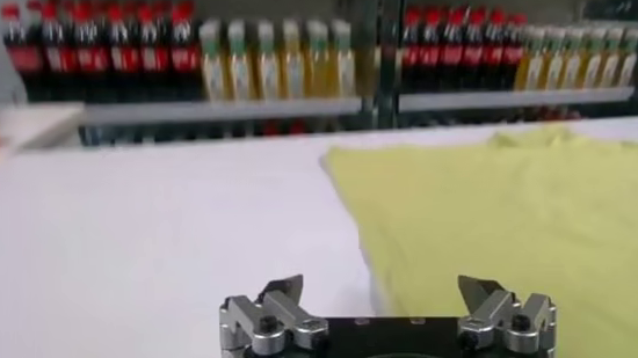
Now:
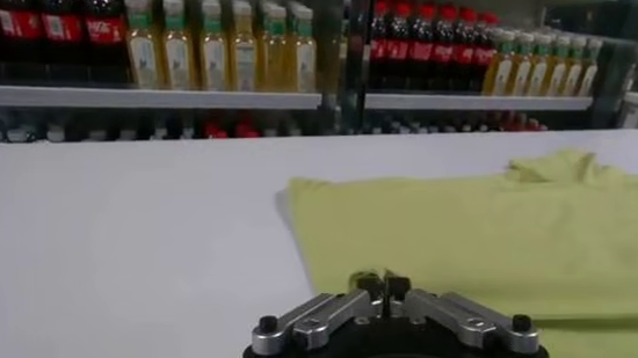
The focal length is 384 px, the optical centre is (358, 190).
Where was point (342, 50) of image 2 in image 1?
[377, 59]
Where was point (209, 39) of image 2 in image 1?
[264, 59]
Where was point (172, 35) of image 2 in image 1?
[235, 57]
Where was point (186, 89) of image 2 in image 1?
[247, 101]
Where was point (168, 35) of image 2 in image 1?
[232, 57]
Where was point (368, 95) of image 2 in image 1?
[402, 98]
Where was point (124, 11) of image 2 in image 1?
[199, 40]
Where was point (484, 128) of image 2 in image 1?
[520, 121]
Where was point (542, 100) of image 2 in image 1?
[577, 92]
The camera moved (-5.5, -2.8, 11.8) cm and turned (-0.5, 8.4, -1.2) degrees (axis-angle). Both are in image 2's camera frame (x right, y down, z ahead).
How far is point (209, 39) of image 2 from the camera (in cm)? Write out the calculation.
Same point in image 1: (264, 59)
Lens distortion: small
Without the rotation = (264, 59) rotated by (0.5, -8.4, 1.2) degrees = (204, 46)
Disparity in y = 46 - 39 = 7 px, too small to triangulate
Depth: about 85.8 cm
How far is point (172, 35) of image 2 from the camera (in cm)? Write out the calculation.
Same point in image 1: (235, 57)
Lens distortion: small
Without the rotation = (235, 57) rotated by (0.5, -8.4, 1.2) degrees = (172, 42)
Disparity in y = 42 - 35 = 7 px, too small to triangulate
Depth: about 83.1 cm
